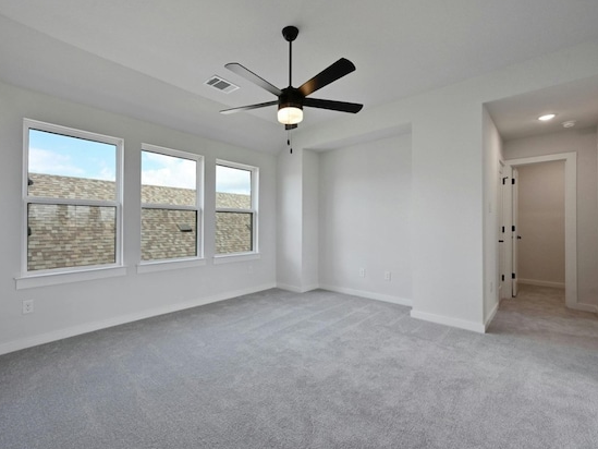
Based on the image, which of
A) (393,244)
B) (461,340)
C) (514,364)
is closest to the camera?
(514,364)

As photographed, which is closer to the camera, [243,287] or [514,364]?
[514,364]

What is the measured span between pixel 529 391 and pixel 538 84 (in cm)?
267

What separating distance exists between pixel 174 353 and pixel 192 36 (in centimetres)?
276

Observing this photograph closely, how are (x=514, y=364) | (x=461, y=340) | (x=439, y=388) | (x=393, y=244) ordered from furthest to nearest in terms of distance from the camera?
(x=393, y=244), (x=461, y=340), (x=514, y=364), (x=439, y=388)

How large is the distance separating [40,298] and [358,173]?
4352 millimetres

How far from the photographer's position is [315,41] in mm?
2580

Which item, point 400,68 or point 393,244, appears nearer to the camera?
point 400,68

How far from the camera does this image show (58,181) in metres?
2.92

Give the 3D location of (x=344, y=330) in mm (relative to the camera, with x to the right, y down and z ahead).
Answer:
(486, 1153, 3292)

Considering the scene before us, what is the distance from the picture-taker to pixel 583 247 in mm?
4280

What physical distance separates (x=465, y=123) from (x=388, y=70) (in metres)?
1.06

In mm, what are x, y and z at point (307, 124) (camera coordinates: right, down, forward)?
(126, -1604, 4819)

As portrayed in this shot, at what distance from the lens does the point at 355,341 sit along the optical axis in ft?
9.84

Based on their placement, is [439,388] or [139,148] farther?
[139,148]

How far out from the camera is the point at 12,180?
103 inches

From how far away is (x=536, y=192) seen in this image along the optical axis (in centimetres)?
613

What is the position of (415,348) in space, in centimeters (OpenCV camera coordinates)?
(108, 116, 288)

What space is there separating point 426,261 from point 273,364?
2.24 meters

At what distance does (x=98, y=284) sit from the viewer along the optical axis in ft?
10.4

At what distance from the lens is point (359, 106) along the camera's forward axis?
2486 millimetres

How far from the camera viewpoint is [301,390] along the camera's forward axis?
2.10m

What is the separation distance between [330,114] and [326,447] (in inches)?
154
